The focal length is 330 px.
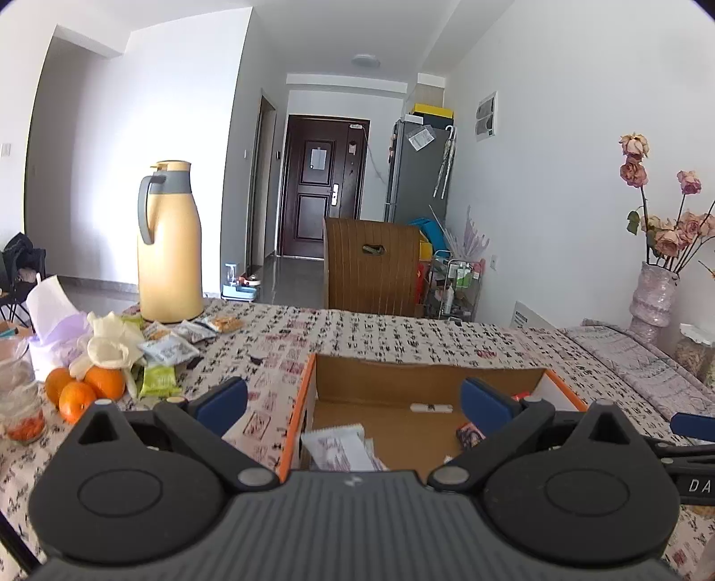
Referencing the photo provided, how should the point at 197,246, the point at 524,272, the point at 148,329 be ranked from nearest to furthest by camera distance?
the point at 148,329 < the point at 197,246 < the point at 524,272

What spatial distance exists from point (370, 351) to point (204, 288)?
253.7cm

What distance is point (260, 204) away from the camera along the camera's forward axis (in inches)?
149.83

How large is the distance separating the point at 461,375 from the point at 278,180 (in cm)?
447.7

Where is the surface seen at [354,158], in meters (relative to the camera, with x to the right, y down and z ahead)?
(-0.008, -1.987, 4.496)

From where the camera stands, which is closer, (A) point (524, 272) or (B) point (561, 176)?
(B) point (561, 176)

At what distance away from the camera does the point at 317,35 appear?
2647 mm

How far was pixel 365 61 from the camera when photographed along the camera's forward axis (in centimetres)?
327.9

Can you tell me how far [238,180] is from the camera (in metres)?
2.890

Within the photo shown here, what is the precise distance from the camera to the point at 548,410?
0.271 ft

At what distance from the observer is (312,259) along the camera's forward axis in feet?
15.690

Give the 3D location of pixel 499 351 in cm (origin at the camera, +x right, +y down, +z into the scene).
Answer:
(29.1, 10.8, 62.4)

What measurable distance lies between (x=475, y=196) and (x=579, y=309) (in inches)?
57.98

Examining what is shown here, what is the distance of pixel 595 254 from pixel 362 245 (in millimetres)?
922

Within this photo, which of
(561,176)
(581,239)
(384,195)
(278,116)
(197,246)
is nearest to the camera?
(197,246)

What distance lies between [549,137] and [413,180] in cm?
173.8

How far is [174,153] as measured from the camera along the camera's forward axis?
2.356 metres

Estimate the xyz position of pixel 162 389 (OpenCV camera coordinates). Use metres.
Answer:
(-0.243, 0.115, 0.361)

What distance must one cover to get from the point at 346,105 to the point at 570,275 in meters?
4.134

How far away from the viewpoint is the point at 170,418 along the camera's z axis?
0.077 meters

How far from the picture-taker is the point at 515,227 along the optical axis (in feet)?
5.636
